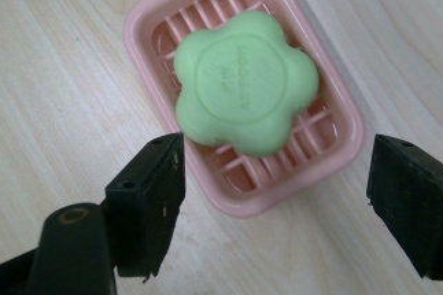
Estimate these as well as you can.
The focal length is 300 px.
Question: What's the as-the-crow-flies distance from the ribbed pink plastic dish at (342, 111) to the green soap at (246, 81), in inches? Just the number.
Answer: 1.9

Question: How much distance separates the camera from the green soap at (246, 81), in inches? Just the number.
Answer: 5.0

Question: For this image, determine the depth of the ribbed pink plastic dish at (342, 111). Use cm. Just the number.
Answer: 13.9

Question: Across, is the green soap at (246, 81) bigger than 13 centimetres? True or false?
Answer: False

